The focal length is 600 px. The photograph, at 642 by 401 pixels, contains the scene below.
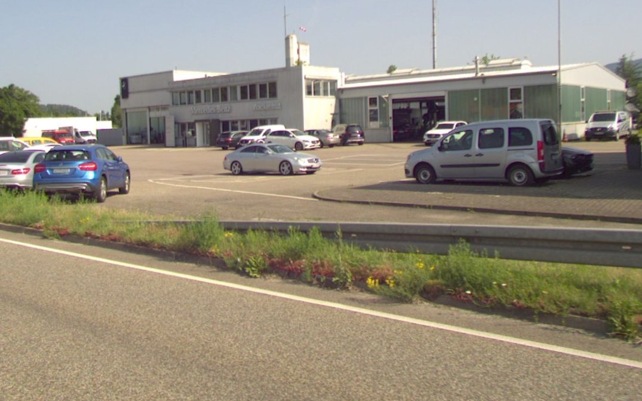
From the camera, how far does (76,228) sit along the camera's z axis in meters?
9.55

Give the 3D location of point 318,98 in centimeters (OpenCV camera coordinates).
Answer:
(-30, -898, 5397)

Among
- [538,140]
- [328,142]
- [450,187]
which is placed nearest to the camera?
[538,140]

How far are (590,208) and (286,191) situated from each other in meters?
8.40

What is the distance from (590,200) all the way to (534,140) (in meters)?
2.95

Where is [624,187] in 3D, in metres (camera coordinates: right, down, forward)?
(7.40, -0.38, 15.90)

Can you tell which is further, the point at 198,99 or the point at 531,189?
the point at 198,99

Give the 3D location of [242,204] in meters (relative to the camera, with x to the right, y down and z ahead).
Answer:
(-2.02, 0.11, 15.25)

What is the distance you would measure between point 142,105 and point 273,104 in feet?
83.9

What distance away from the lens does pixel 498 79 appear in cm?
4455

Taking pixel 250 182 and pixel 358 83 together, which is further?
pixel 358 83

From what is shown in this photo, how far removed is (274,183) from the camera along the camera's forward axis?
22.0 metres

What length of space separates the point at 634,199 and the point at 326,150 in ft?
117

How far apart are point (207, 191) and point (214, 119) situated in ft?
123

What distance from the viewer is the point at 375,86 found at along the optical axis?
55939 mm

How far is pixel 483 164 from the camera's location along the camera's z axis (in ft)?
55.7

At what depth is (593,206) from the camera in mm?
12817

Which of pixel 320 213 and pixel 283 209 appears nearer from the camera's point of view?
pixel 320 213

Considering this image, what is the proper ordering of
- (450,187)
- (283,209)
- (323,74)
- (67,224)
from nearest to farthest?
(67,224), (283,209), (450,187), (323,74)

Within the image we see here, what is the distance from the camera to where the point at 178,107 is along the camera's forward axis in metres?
65.6

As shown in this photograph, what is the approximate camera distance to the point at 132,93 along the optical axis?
70542 millimetres

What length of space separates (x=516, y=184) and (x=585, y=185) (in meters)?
1.68

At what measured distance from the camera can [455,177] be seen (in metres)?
17.5
